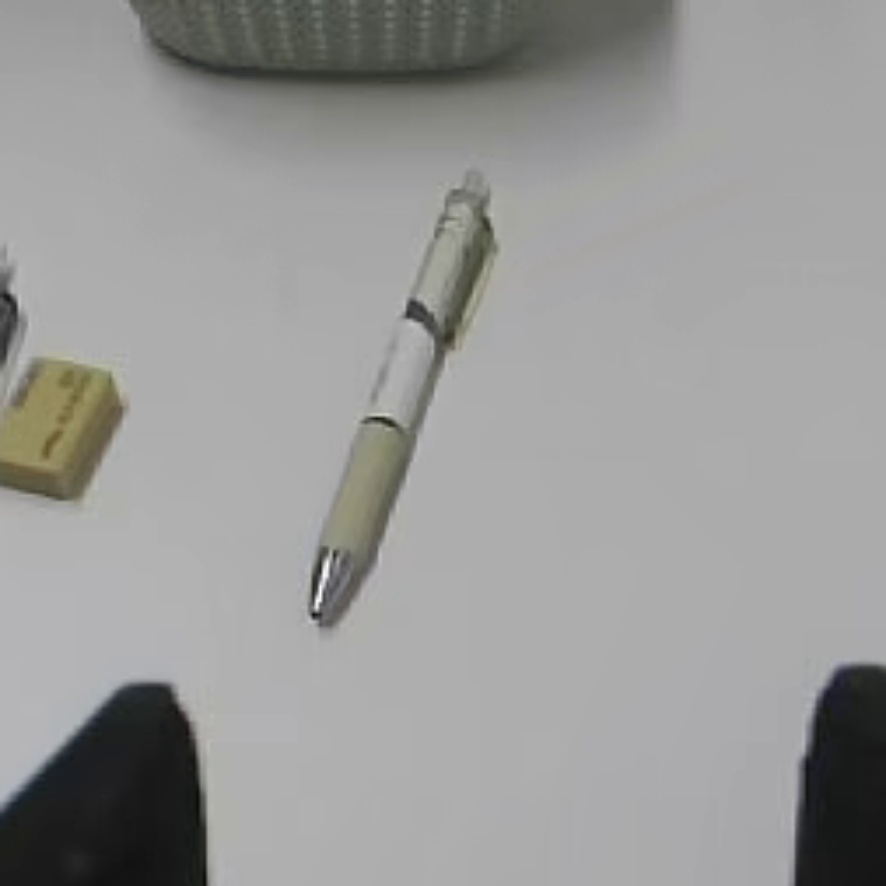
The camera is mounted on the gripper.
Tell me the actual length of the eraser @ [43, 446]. roughly 3.3 cm
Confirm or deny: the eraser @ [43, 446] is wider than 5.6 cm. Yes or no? no
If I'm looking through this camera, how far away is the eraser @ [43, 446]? roughly 40.0 cm
